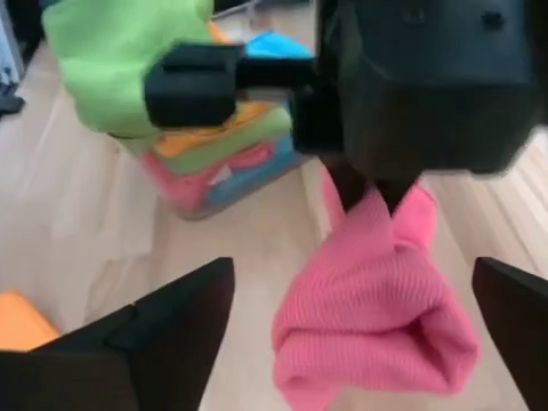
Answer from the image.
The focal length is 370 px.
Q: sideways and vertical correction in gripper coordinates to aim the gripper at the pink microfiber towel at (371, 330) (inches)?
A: 0.3 in to the right, 1.6 in down
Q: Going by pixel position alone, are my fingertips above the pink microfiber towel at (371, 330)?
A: yes
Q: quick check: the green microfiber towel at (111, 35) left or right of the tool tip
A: left
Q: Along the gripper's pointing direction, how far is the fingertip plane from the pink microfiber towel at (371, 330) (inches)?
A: 1.0 in
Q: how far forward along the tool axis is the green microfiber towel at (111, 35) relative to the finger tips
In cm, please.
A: 20.1 cm
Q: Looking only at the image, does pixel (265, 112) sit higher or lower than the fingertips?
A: higher
